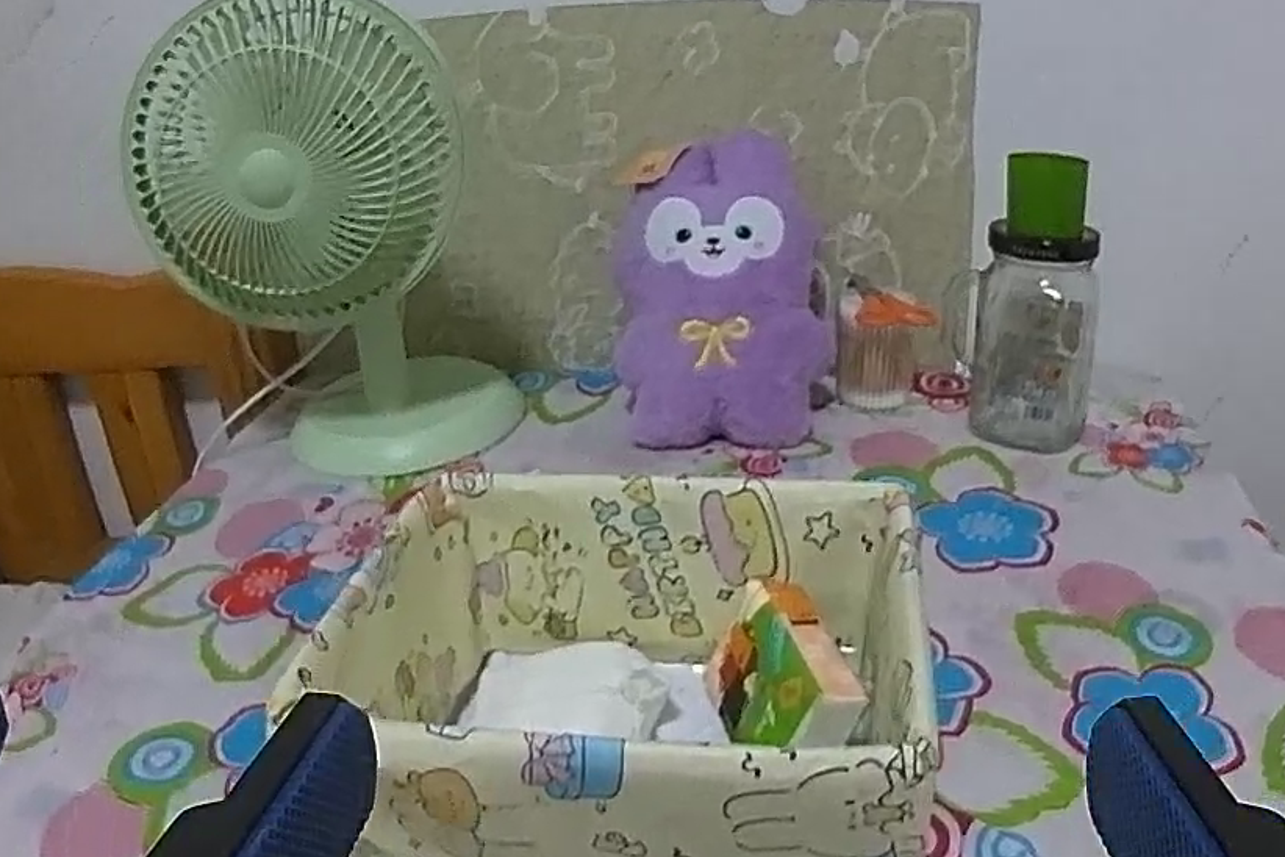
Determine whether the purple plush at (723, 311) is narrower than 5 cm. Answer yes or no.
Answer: no
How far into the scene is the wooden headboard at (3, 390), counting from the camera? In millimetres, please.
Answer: 784 mm
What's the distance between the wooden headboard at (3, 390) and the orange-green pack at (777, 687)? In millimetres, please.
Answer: 896 mm
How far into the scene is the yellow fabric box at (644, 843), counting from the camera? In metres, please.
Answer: 0.257 m
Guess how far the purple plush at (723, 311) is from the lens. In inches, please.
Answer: 24.0 in
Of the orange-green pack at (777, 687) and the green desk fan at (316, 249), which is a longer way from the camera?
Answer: the green desk fan
